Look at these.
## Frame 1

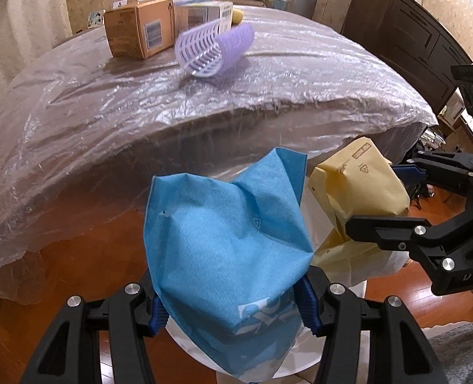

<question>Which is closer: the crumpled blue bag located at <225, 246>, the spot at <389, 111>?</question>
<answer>crumpled blue bag located at <225, 246></answer>
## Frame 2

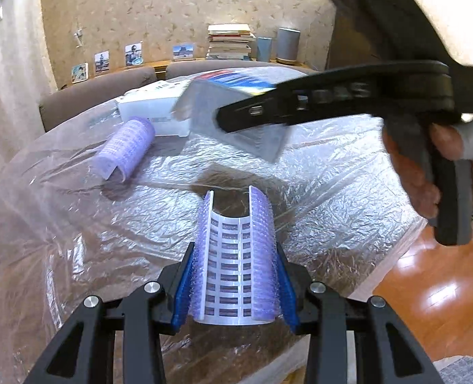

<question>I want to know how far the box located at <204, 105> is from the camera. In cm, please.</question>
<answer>13.6</answer>
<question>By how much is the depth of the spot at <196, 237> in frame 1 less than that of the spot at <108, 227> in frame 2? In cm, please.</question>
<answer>7.4</answer>
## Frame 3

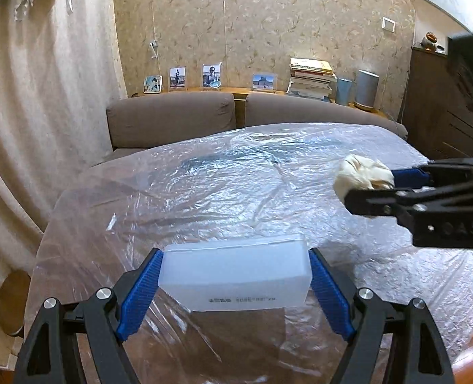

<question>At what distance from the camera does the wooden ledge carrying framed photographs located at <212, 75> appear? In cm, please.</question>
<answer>117.9</answer>
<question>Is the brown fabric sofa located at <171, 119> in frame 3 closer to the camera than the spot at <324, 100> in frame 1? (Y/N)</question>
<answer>N</answer>
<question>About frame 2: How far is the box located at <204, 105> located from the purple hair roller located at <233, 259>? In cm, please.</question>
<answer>10.4</answer>
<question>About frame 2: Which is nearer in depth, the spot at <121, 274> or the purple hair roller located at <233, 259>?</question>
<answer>purple hair roller located at <233, 259></answer>
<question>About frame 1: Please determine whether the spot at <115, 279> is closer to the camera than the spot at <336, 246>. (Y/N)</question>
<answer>N</answer>
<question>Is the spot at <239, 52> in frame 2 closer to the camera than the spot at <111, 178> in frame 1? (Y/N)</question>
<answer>N</answer>
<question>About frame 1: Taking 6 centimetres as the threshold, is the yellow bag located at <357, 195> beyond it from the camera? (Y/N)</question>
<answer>Y</answer>
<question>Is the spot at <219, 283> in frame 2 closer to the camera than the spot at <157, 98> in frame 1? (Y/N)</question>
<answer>Y</answer>
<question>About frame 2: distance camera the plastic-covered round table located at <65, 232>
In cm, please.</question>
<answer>13.5</answer>
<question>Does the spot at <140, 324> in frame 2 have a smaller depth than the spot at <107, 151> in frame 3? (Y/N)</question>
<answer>Y</answer>
